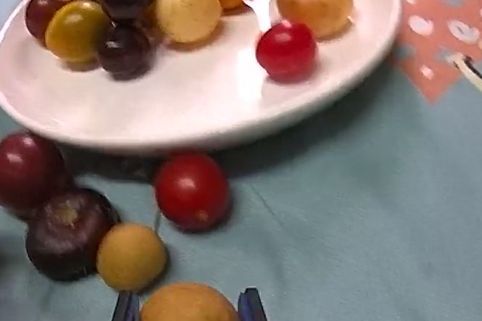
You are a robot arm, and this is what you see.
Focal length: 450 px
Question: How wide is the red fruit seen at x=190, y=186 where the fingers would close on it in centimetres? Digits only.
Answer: 3.1

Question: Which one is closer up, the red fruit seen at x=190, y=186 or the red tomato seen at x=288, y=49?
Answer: red fruit

